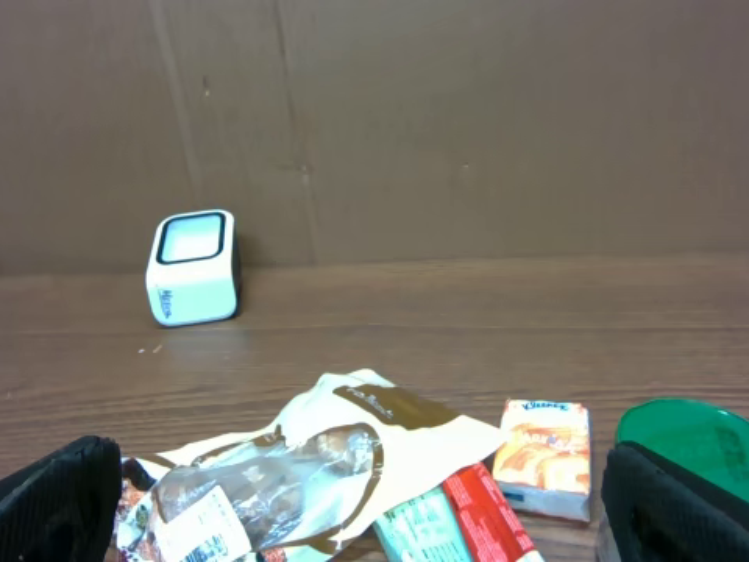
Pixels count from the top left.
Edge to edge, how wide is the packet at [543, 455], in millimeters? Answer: I'd say 52 mm.
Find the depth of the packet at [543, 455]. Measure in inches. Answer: About 11.6 in from the camera.
